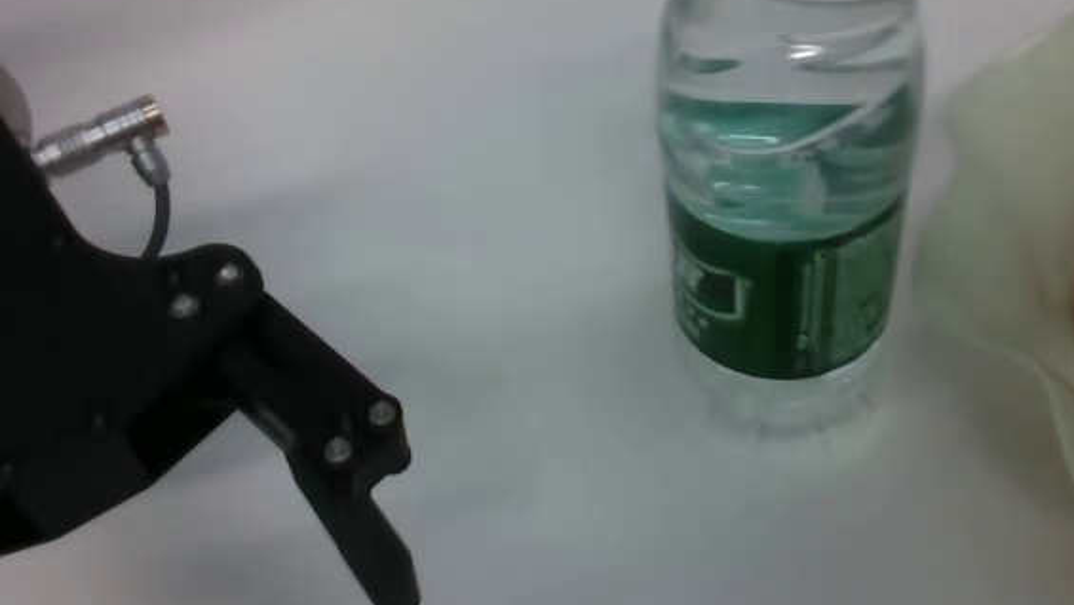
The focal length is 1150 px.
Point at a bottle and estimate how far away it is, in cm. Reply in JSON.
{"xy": [791, 59], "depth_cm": 22.7}
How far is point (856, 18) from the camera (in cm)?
22.3
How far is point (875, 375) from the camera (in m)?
0.331
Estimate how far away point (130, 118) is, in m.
0.229
